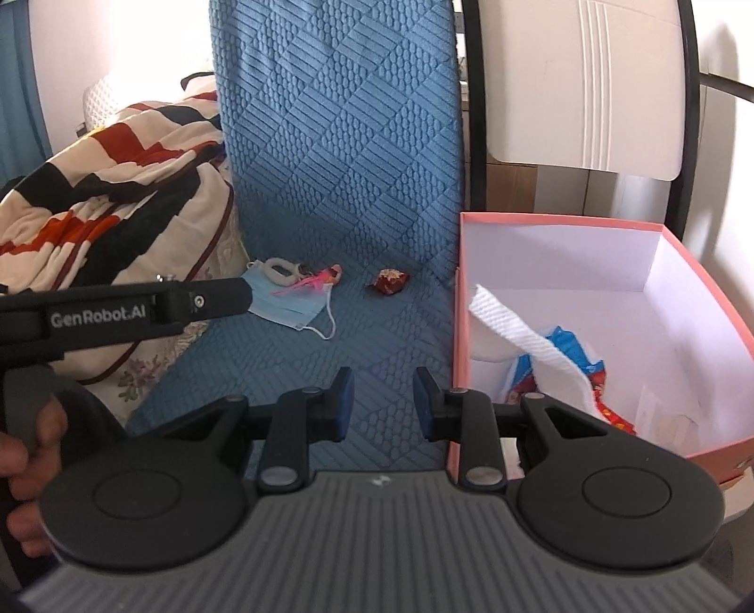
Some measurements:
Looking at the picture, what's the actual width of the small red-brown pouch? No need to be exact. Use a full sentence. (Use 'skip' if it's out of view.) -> The small red-brown pouch is approximately 4 cm in width.
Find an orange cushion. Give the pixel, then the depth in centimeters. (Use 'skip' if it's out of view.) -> skip
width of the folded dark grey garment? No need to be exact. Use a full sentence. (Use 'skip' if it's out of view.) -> skip
